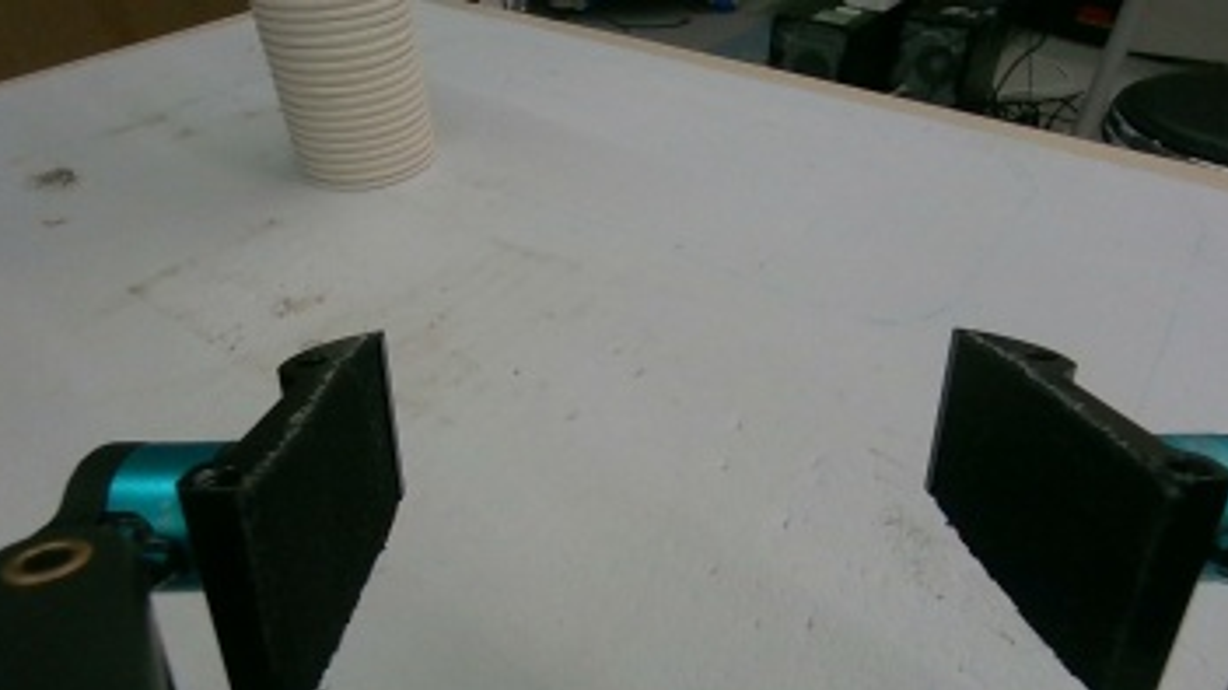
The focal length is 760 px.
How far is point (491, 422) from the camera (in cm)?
25.7
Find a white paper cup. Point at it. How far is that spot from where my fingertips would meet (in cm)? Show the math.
Where the fingertips would meet: pixel (664, 463), depth ≈ 11.2 cm
White paper cup: pixel (341, 43), depth ≈ 34.5 cm
Forward = object depth - fingertip depth = 34.5 - 11.2 = 23.3 cm
Right of the fingertips ≈ -12.9 cm
Down from the fingertips ≈ -17.7 cm
Distance = √(forward² + right² + down²) = √(23.3² + (-12.9)² + (-17.7)²) = 32.0 cm
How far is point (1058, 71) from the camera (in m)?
2.129
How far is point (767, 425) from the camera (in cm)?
25.3
